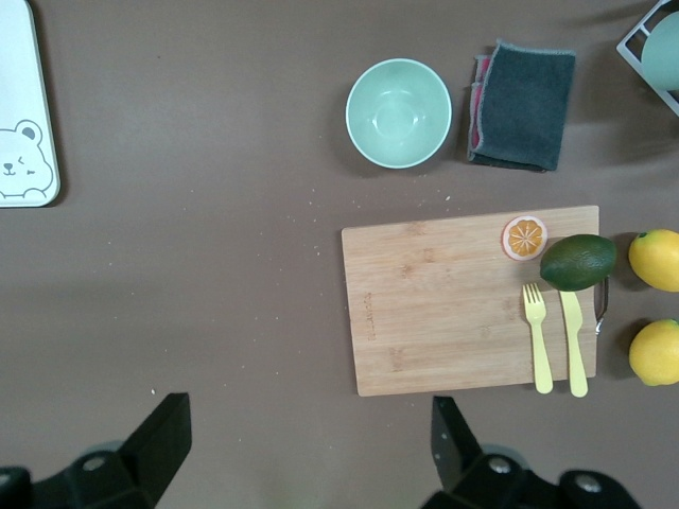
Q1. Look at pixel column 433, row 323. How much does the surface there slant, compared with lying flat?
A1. 1°

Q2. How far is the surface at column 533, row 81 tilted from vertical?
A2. 87°

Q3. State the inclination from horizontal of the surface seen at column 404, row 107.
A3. 16°

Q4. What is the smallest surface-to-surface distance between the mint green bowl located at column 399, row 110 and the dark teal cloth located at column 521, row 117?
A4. 3.2 cm

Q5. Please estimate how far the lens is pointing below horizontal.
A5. 79°

